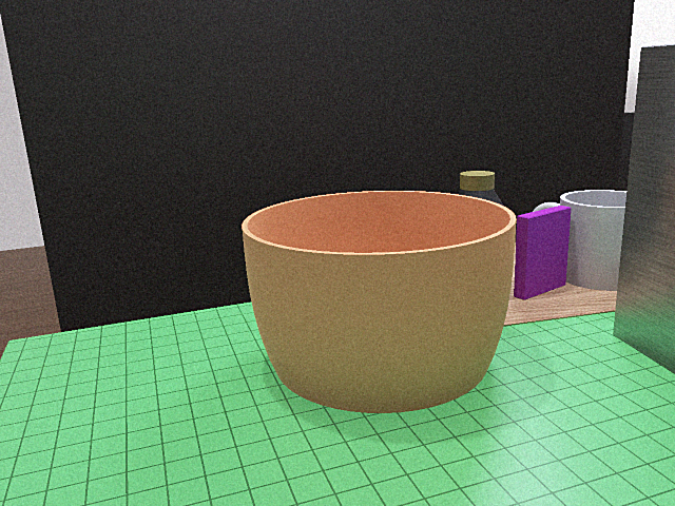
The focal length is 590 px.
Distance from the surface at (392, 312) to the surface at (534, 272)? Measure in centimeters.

24.9

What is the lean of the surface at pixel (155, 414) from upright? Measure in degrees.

90

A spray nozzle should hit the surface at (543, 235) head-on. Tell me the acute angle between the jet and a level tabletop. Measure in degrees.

0

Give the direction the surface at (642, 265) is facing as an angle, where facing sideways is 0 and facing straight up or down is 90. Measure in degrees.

0

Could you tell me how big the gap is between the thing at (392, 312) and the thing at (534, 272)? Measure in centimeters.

7.7

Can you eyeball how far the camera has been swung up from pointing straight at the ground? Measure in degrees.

73

